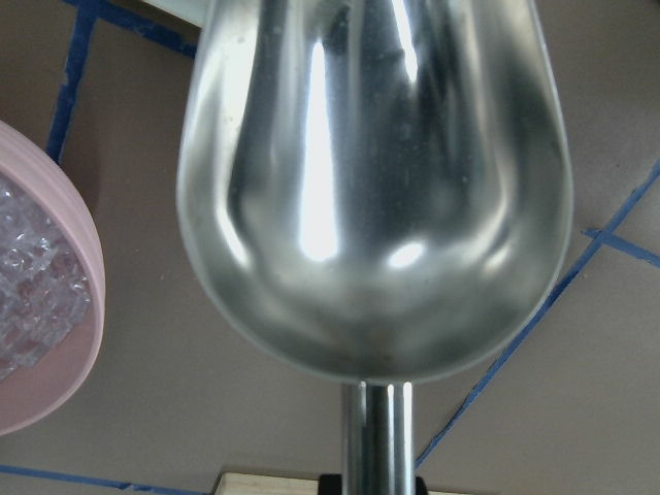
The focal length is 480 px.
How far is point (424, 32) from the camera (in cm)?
16.1
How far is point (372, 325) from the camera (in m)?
0.13
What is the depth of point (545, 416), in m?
0.50
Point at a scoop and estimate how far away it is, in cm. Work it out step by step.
Location: (374, 186)
Opposite edges: (187, 247), (564, 247)
Size in pixels = 564 - 187 = 377 px
Physical size: about 12.3 cm
Depth = focal length * physical size / size in pixels = 480 * 12.3 / 377 = 15.7 cm
